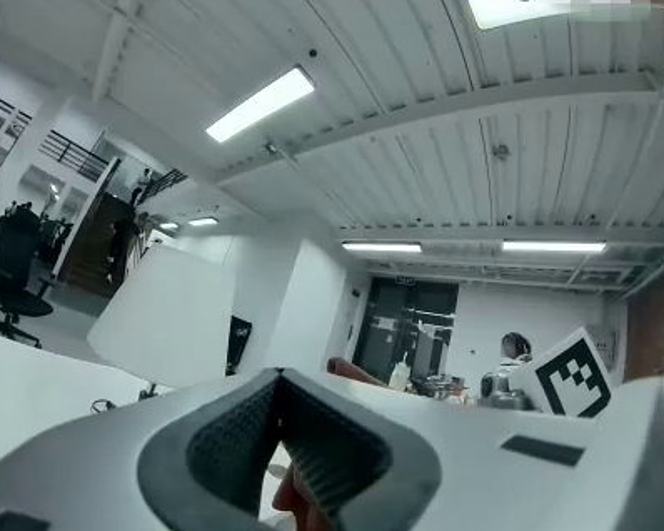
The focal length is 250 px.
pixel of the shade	(166, 319)
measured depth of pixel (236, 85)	1.9 m
